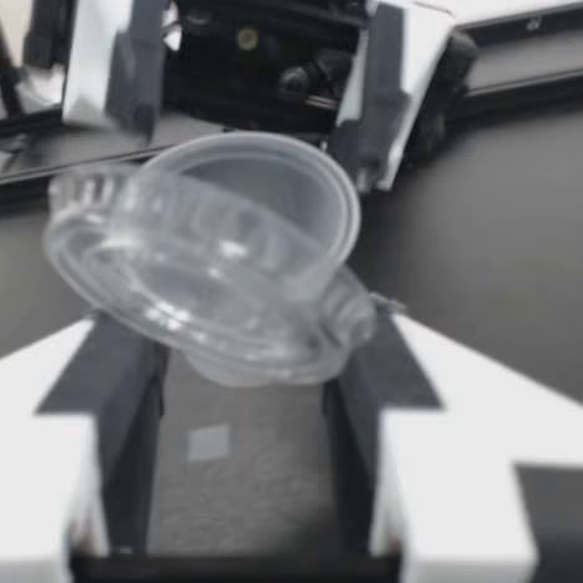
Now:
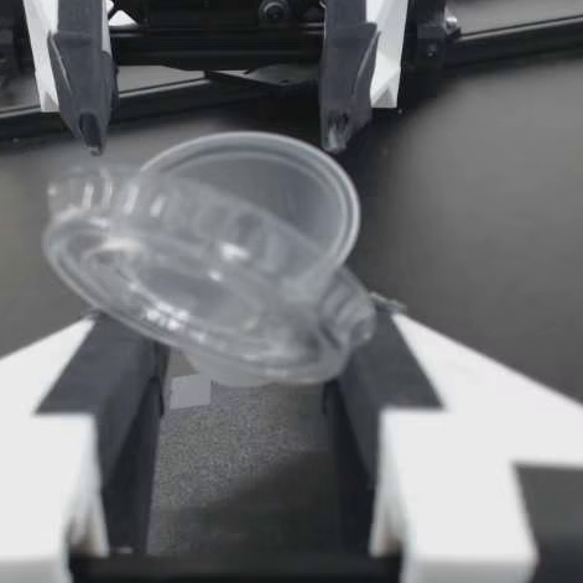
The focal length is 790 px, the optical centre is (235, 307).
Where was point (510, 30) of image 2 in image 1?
[516, 85]
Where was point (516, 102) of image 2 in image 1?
[523, 154]
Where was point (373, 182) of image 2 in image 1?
[384, 236]
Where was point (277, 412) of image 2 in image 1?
[293, 464]
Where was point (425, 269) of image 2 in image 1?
[434, 321]
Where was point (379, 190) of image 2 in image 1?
[390, 243]
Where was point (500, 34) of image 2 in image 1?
[506, 88]
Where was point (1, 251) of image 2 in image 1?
[28, 308]
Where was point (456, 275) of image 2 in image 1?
[464, 327]
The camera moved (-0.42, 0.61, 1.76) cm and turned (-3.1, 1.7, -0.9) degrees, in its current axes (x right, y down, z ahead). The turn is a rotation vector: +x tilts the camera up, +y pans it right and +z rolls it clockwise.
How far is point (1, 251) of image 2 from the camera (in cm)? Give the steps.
In image 1: (28, 308)
Lens distortion: small
Without the rotation = (28, 308) rotated by (3.1, -1.7, 0.9) degrees = (3, 262)
Shift in y = 262 - 251 = 11 px
Pixels from centre = 262 - 307 = -45 px
Depth = (focal length * move down - pixels from centre * move ahead) / shift = (790 * 0.61 - (-45) * 1.76) / 11 = (481.9 - (-79.2)) / 11 = 561.1 / 11 = 51.0 cm
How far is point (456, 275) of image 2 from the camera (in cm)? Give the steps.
In image 1: (464, 327)
Lens distortion: small
Without the rotation = (464, 327) rotated by (3.1, -1.7, 0.9) degrees = (439, 288)
Shift in x = 439 - 456 = -17 px
Pixels from centre = 439 - 235 = 204 px
Depth = (focal length * move right - pixels from centre * move ahead) / shift = (790 * (-0.42) - 204 * 1.76) / (-17) = (-331.8 - 359.04) / (-17) = -690.84 / (-17) = 40.6 cm
